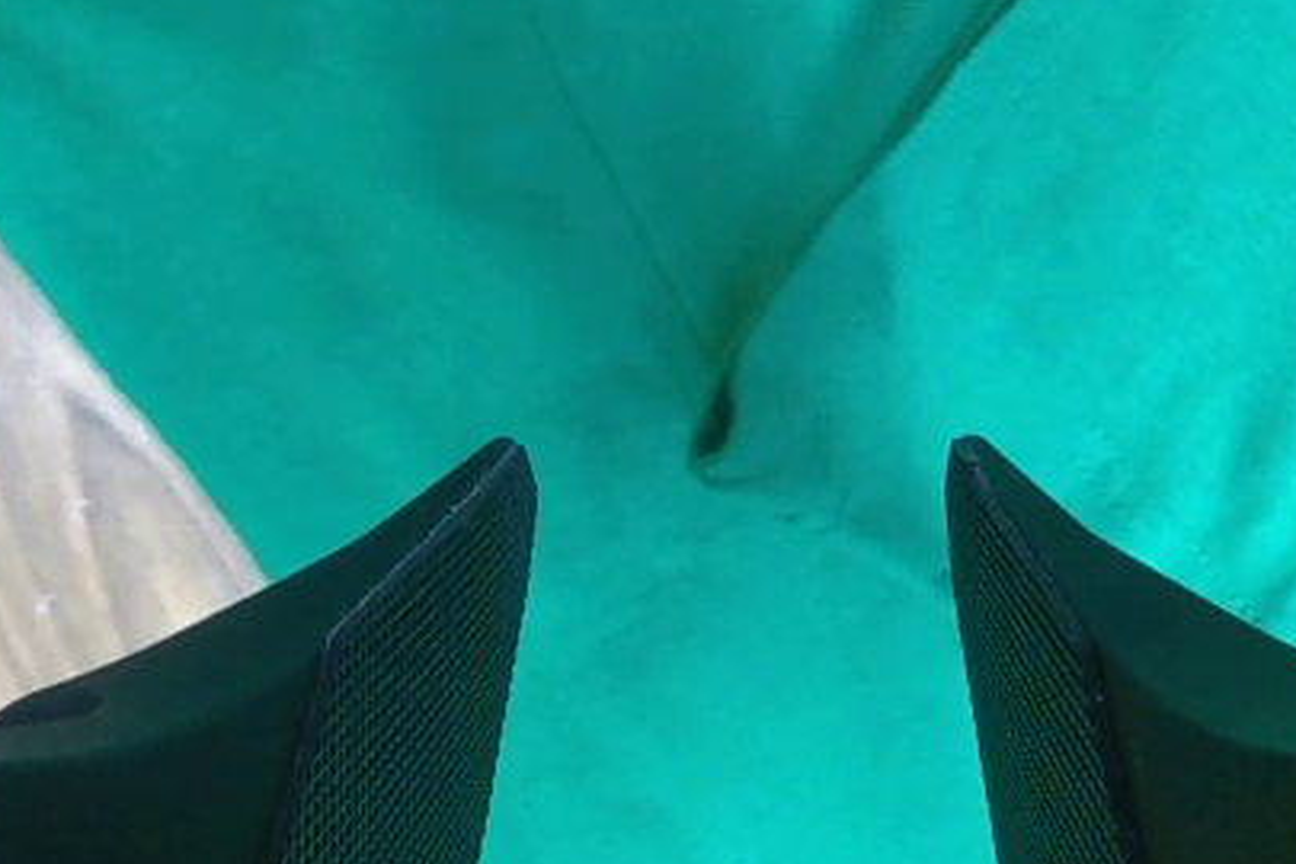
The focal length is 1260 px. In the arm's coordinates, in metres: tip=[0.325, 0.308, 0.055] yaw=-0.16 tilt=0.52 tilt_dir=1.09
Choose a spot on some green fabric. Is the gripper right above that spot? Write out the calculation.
Green fabric: at (1153, 4)
Going straight down, the gripper lands at: (696, 346)
Gap right in the image ~ 0.063 m
Gap up in the image ~ 0.048 m
Image right, in the arm's axes = (cos(yaw), sin(yaw)) = (cos(-0.16), sin(-0.16)) = (0.987, -0.159)
Image up, in the arm's axes = (-sin(yaw), cos(yaw)) = (0.159, 0.987)
Move = gap right * image right + gap up * image up = 0.063 * (0.987, -0.159) + 0.048 * (0.159, 0.987) = (0.070, 0.037) m
Target = tip + move = (0.325, 0.308) + (0.070, 0.037) = (0.395, 0.345) m
Distance to move = sqrt(0.070**2 + 0.037**2) = 0.079 m
Lined up (within 0.02 m)? 0.079 >= 0.02, so no
